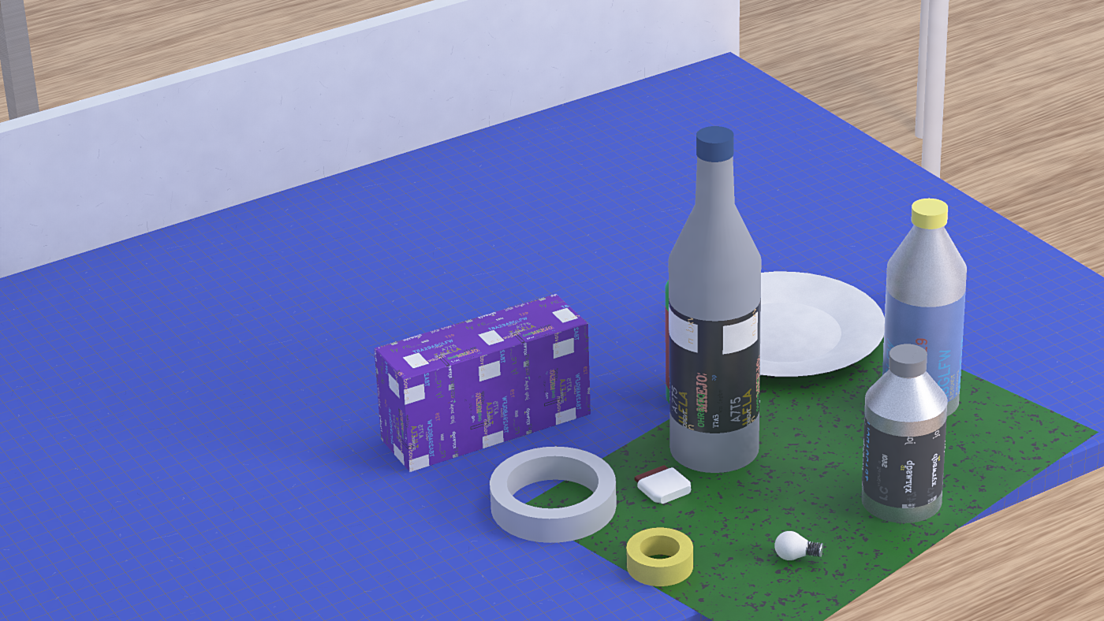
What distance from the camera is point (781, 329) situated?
7.951 feet

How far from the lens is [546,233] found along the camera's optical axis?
2598 millimetres

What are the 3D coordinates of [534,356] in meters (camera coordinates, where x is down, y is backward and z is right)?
(0.039, -2.259, -0.015)

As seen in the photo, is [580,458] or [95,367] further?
[95,367]

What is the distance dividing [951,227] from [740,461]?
1.527 feet

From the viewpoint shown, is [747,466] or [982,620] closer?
[747,466]

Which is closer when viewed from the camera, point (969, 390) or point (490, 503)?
point (490, 503)

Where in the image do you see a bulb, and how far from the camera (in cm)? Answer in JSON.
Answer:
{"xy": [796, 546], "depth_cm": 211.4}

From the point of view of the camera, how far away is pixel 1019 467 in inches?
87.76

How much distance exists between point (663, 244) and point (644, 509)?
443mm

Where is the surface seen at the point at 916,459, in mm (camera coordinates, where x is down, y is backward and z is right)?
(120, -2134, 294)

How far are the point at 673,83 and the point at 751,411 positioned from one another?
733 mm

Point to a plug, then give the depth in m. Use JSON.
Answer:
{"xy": [663, 484], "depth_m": 2.208}

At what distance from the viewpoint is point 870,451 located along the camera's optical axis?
215.1cm

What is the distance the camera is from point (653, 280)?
8.246ft

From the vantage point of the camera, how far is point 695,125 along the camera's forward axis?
9.141 ft

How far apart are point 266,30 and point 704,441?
106.22 inches

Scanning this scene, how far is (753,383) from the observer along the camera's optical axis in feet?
7.248

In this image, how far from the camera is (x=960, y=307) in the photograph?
2.251 meters
